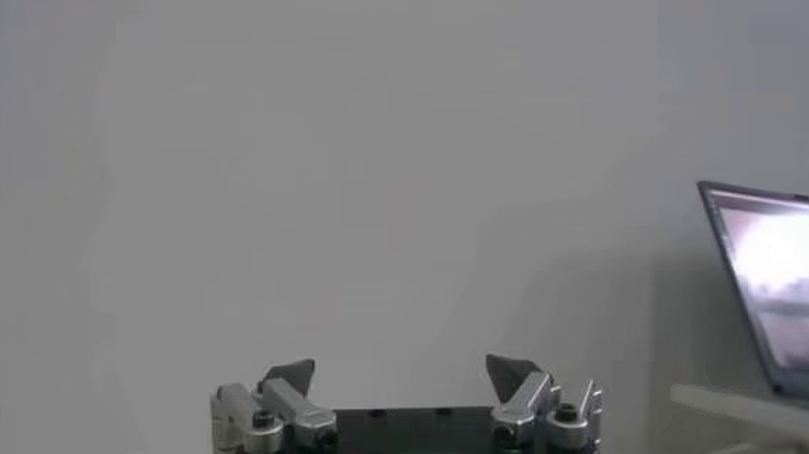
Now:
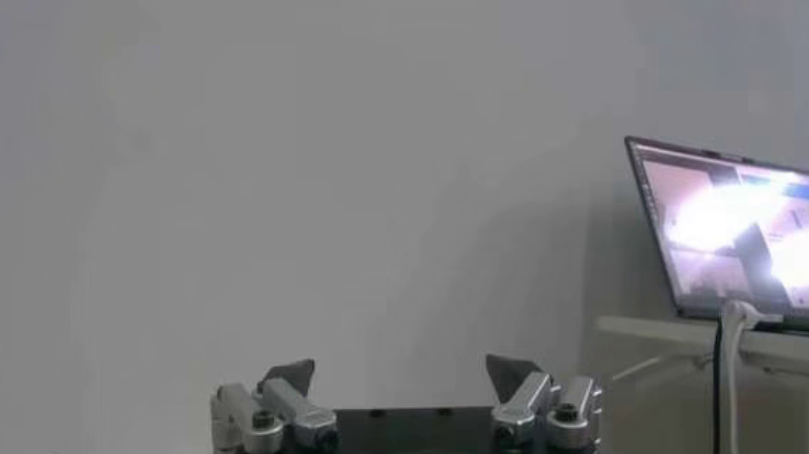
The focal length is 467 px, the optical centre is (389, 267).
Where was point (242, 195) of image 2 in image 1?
[280, 246]
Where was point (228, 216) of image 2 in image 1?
[265, 268]
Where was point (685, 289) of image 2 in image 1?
[780, 361]
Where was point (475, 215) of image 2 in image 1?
[528, 266]
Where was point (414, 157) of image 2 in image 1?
[462, 204]
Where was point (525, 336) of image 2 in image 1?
hidden
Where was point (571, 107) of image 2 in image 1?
[633, 148]
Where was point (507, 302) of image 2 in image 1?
[564, 363]
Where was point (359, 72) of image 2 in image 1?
[404, 116]
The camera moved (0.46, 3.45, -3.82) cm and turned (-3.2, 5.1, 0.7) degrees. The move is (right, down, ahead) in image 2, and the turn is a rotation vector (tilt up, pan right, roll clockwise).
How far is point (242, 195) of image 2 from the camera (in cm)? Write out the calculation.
Match in image 1: (280, 246)
Lens distortion: small
With the camera's turn undone = (280, 246) rotated by (3.2, -5.1, -0.7) degrees = (234, 221)
Shift in y = 221 − 195 = 26 px
Pixels from centre = 221 − 267 = -46 px
Depth = (focal length × move down − pixels from centre × move ahead) / shift = (467 × 3.45 − (-46) × (-3.82)) / 26 = (1611.15 − 175.72) / 26 = 1435.43 / 26 = 55.2 cm
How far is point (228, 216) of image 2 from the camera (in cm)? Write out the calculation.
Match in image 1: (265, 268)
Lens distortion: small
With the camera's turn undone = (265, 268) rotated by (3.2, -5.1, -0.7) degrees = (219, 243)
Shift in y = 243 − 216 = 27 px
Pixels from centre = 243 − 267 = -24 px
Depth = (focal length × move down − pixels from centre × move ahead) / shift = (467 × 3.45 − (-24) × (-3.82)) / 27 = (1611.15 − 91.68) / 27 = 1519.47 / 27 = 56.3 cm
